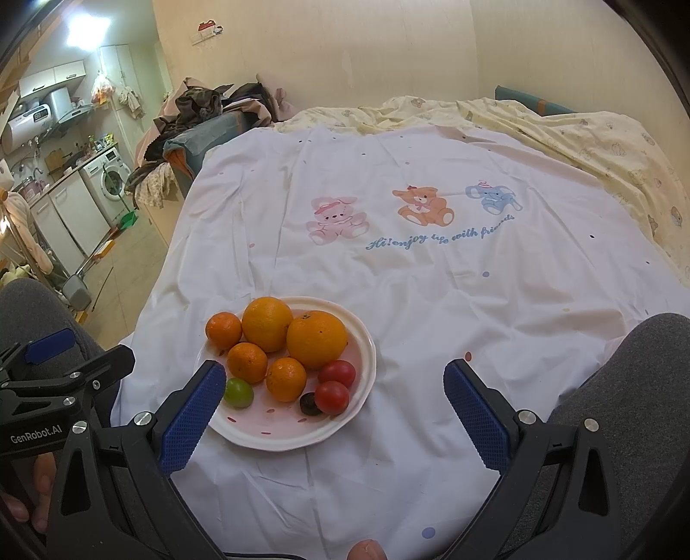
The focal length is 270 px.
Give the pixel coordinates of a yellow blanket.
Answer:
(604, 142)

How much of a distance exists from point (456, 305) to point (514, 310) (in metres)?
0.081

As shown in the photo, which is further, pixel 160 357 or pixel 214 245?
pixel 214 245

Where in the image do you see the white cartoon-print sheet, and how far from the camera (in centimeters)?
(410, 241), 40.0 centimeters

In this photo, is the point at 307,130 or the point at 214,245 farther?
the point at 307,130

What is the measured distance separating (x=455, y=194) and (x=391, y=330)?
1.128 ft

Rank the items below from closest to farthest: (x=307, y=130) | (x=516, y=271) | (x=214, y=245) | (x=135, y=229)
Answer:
(x=516, y=271)
(x=214, y=245)
(x=307, y=130)
(x=135, y=229)

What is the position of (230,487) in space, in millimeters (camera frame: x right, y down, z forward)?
(-92, 178, 171)

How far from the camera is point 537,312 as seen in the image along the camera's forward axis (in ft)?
0.879

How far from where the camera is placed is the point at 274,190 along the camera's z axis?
57.3 centimetres

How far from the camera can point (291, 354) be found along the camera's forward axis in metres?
0.263

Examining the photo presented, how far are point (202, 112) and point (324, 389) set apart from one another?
39.03 inches

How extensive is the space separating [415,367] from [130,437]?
0.782ft

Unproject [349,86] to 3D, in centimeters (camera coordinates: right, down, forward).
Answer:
(8.9, -127.5, 134.1)

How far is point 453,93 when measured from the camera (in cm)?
130.8

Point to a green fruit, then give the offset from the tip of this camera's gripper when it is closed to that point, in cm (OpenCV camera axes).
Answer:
(238, 392), offset (-9.6, 6.8, 10.7)

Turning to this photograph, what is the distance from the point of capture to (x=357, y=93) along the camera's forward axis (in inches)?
54.37

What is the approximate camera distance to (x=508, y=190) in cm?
45.9

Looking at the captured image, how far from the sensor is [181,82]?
2.590ft

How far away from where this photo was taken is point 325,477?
183 mm
